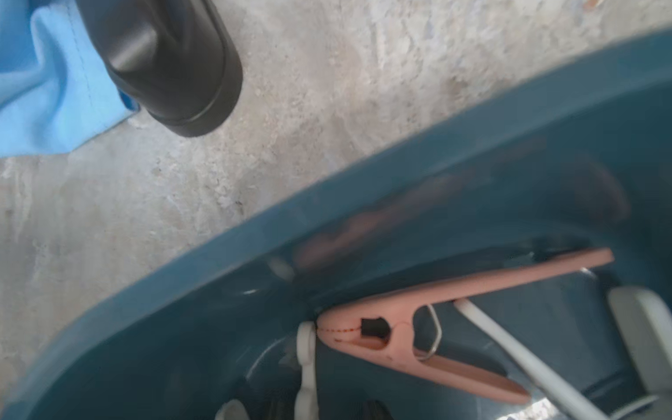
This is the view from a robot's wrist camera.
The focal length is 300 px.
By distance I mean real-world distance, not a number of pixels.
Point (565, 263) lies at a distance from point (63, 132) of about 0.19 meters.
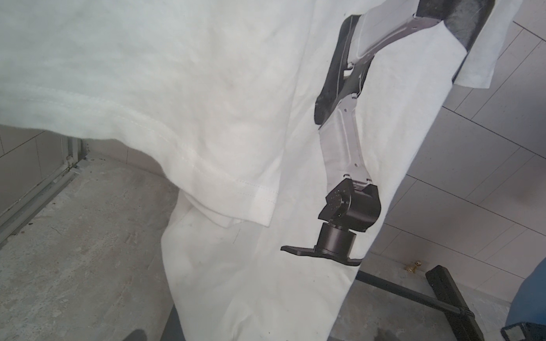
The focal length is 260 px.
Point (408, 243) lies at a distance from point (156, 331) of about 0.57 meters.
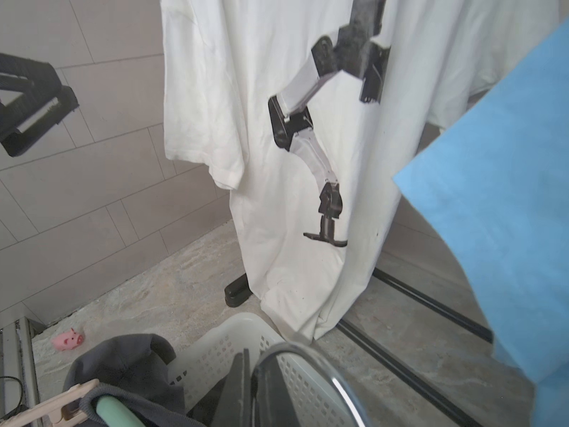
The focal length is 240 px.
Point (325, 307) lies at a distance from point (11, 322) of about 0.70 meters.
